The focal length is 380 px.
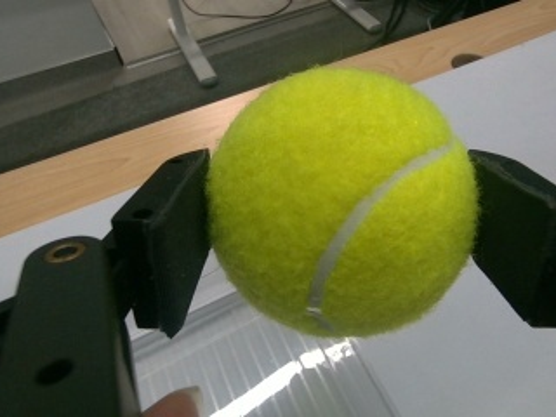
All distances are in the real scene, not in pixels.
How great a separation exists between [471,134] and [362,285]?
32.9 centimetres

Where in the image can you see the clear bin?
(277, 372)

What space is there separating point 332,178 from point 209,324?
0.687ft

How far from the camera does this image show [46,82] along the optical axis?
1.610 m

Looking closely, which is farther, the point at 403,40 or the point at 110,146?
the point at 403,40

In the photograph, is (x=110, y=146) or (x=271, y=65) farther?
(x=271, y=65)

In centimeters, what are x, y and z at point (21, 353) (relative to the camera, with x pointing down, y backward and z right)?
(1.8, -4.9, -3.2)

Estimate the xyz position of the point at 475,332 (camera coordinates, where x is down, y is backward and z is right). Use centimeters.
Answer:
(8.1, -23.3, 12.8)

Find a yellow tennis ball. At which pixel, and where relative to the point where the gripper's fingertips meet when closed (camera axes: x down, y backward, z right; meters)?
(341, 204), offset (0.004, 0.043, -0.004)

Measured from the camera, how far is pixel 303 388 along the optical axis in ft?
0.727

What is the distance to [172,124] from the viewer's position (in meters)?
0.406

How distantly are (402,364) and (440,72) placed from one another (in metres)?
0.356

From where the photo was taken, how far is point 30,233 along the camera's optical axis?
0.316m

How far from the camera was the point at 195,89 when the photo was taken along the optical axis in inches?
60.76

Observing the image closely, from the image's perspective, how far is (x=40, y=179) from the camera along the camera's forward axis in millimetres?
380

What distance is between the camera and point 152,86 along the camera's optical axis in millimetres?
1570

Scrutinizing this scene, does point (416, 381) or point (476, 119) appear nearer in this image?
point (416, 381)

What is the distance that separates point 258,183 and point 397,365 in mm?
200

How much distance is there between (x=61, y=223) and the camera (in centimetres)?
31.9
